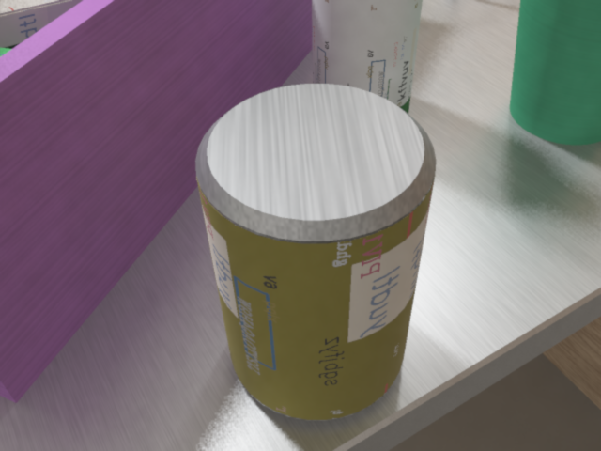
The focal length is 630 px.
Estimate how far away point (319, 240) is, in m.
0.168
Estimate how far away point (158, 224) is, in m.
0.316
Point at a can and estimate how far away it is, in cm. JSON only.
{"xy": [316, 242], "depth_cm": 16.9}
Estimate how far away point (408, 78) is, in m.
0.357
